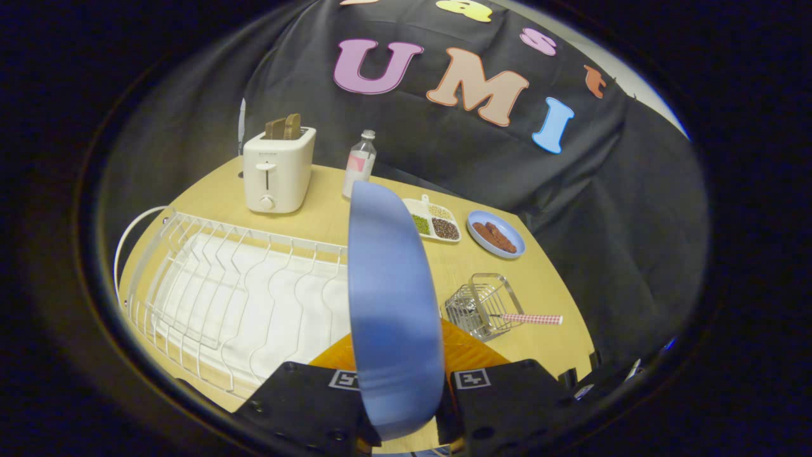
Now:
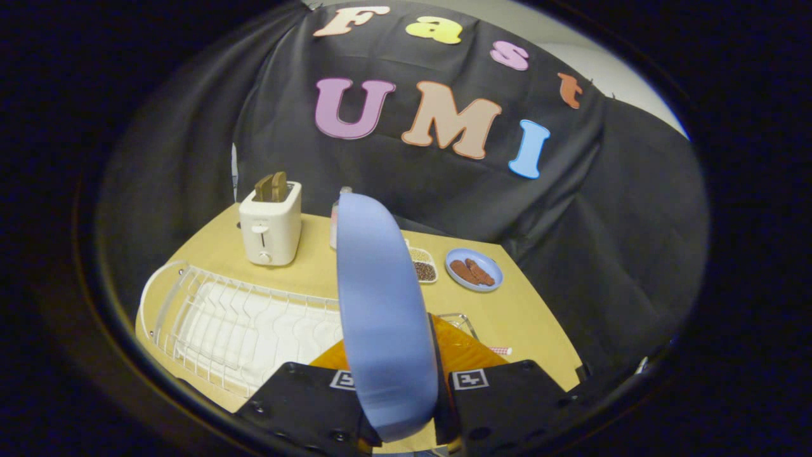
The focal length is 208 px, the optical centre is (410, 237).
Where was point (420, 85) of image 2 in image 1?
[449, 50]
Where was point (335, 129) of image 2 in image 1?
[355, 84]
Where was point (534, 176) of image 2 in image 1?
[556, 151]
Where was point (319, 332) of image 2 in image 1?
[328, 293]
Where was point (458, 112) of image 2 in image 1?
[486, 79]
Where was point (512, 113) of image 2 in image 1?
[539, 90]
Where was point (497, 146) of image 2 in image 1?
[522, 117]
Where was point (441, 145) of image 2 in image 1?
[467, 107]
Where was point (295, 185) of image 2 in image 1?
[310, 130]
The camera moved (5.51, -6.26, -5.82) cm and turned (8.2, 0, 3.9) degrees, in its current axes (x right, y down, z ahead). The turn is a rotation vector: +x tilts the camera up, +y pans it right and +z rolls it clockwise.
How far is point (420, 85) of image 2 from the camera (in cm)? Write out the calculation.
Match in image 1: (449, 50)
Lens distortion: too large to triangulate
Depth by eye ≈ 59.6 cm
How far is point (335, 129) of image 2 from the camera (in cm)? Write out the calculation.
Match in image 1: (355, 84)
Lens distortion: too large to triangulate
Depth by eye ≈ 67.5 cm
